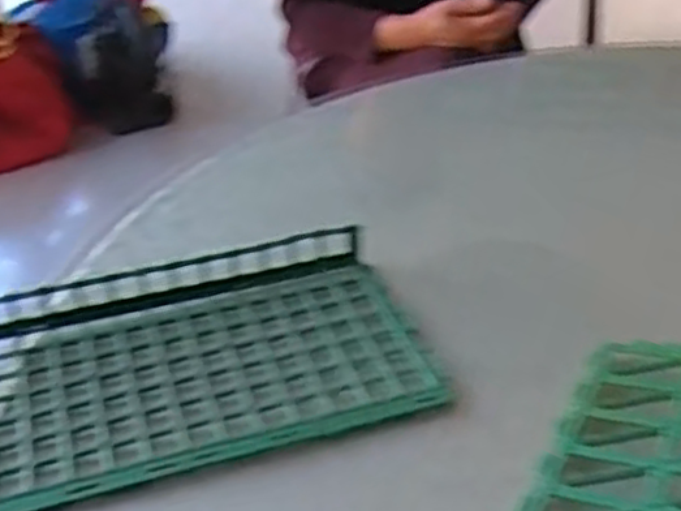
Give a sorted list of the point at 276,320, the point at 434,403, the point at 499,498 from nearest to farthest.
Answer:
1. the point at 499,498
2. the point at 434,403
3. the point at 276,320

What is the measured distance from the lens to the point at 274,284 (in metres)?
0.742

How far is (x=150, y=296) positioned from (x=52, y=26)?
201.1 cm

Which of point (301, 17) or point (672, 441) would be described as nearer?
point (672, 441)

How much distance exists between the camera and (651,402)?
599 millimetres

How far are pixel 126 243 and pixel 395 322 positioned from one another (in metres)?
0.260

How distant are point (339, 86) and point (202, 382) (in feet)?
3.040

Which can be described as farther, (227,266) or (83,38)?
(83,38)

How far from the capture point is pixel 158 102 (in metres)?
2.610

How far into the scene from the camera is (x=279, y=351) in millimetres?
671

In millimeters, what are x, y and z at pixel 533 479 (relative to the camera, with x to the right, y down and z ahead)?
(113, 131, 557)

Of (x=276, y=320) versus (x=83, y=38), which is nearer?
(x=276, y=320)

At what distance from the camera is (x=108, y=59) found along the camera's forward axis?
8.038 feet

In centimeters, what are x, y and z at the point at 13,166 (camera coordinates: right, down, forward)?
(-92.7, -25.3, 262.5)

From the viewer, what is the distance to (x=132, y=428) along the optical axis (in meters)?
0.614

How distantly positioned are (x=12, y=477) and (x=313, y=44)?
3.469 ft

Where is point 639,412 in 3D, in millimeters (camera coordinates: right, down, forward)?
(187, 98, 594)

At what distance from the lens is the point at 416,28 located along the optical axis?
4.360 feet

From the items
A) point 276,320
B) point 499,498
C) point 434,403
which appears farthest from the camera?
point 276,320

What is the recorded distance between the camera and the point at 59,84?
102.65 inches

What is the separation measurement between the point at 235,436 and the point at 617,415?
0.243 meters

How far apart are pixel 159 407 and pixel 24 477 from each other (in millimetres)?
96

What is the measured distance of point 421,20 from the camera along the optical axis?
131.6 cm
